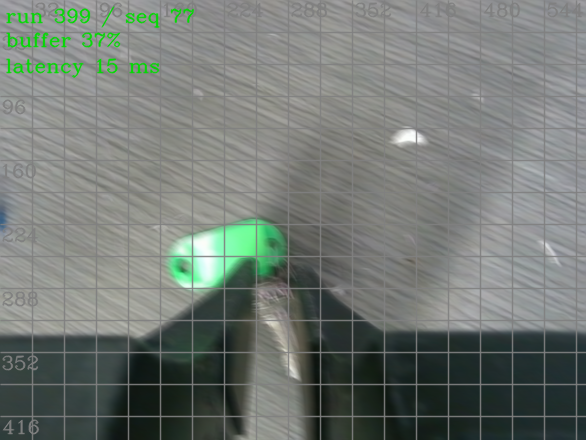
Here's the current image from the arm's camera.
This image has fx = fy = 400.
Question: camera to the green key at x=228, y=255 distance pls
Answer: Its depth is about 6.1 inches.

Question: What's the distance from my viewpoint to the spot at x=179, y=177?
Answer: About 6.3 inches from the camera.

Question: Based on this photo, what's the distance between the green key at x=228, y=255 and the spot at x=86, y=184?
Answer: About 2.8 inches apart.

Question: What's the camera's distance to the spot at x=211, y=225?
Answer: It's roughly 6.3 inches from the lens.

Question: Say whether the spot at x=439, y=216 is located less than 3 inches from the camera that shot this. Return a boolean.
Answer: false

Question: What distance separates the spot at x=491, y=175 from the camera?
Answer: Maybe 5.7 inches.

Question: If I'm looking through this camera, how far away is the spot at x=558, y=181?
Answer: Roughly 5.6 inches from the viewpoint.

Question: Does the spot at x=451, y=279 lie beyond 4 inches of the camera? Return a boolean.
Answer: true

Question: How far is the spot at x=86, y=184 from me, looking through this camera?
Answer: 6.5 inches, roughly.

